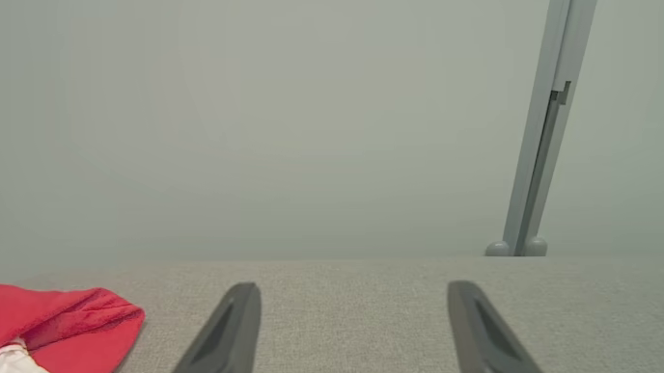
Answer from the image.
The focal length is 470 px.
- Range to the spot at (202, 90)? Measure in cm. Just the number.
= 70.0
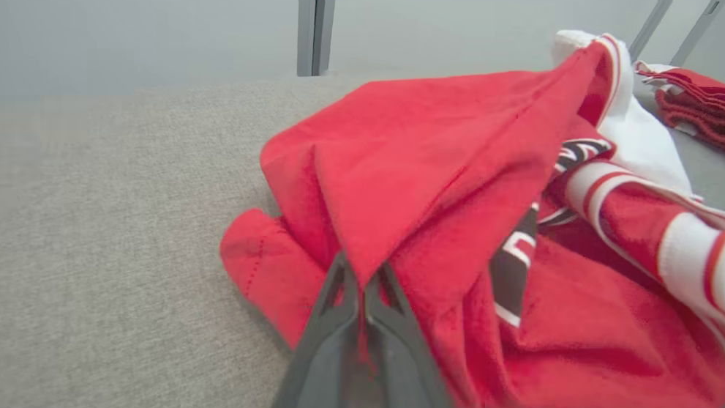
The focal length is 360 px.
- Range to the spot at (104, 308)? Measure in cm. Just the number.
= 13.5
